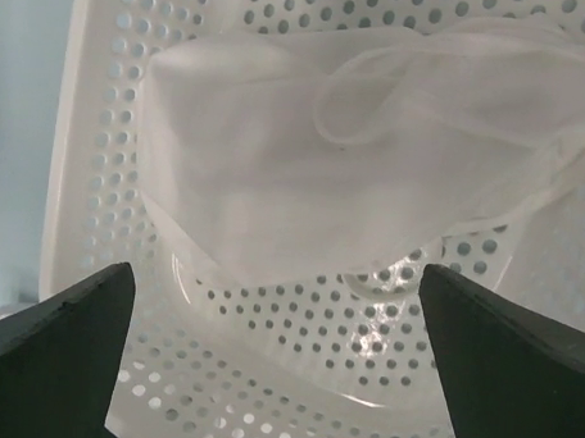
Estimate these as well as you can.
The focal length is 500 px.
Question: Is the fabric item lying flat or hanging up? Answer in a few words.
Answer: Lying fairly flat

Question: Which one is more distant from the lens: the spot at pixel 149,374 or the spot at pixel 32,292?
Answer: It would be the spot at pixel 32,292.

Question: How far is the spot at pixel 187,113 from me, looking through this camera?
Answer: Roughly 226 millimeters from the viewpoint.

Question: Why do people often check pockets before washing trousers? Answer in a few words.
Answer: To remove forgotten items

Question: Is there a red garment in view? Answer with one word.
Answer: No

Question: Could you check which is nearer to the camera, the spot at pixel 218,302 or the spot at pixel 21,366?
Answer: Should be the spot at pixel 21,366.

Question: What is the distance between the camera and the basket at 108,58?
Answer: The depth is 232 millimeters.

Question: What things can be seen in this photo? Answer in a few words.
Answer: White fabric item, white perforated basket, two dark gripper fingers

